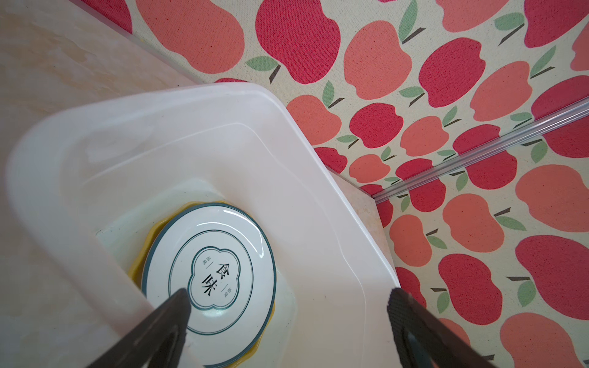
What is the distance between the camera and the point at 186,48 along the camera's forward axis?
407 millimetres

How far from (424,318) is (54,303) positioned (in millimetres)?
285

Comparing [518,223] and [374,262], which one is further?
[518,223]

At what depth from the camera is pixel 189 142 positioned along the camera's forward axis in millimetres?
212

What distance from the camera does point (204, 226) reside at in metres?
0.272

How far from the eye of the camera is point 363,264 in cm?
28.4

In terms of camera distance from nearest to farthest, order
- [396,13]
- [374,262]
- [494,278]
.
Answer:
[374,262] < [396,13] < [494,278]

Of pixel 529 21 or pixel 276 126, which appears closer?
pixel 276 126

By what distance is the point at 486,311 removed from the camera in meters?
0.597

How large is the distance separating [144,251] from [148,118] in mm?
168

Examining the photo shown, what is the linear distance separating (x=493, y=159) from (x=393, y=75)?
512mm

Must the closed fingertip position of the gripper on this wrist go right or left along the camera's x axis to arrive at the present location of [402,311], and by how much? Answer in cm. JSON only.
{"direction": "right", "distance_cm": 4.6}

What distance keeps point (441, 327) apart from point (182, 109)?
184mm

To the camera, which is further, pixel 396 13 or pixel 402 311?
pixel 396 13

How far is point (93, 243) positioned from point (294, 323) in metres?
0.343

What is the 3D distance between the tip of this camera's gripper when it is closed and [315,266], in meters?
0.250

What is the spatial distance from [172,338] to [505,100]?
87.2 centimetres

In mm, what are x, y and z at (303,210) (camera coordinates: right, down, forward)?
(19, 40, 298)

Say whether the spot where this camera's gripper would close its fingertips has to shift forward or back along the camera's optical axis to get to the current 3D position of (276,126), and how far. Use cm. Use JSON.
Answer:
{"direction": "forward", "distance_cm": 15.8}

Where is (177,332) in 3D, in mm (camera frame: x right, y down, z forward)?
(-46, 58, 84)

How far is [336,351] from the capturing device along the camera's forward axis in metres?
0.277

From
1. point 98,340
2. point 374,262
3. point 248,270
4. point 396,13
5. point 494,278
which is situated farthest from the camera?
point 494,278

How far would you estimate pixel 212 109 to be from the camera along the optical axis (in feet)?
0.625

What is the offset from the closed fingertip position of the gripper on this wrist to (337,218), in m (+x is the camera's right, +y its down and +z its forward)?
(0.063, -0.003, 0.182)

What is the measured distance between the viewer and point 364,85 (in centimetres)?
51.4

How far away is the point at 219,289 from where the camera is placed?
0.886 feet

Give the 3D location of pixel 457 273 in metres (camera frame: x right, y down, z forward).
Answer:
(0.543, 0.282, 0.668)
